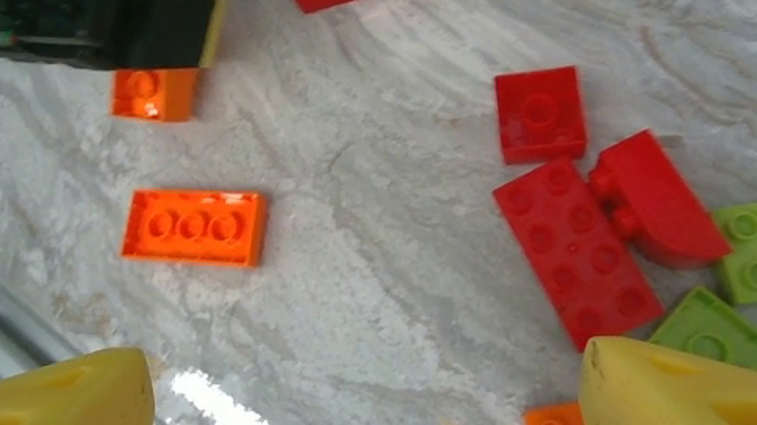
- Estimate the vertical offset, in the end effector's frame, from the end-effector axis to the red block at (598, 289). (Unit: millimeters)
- 63 millimeters down
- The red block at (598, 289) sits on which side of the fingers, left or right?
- Right
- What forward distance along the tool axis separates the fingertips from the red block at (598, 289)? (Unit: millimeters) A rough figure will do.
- 97 millimeters
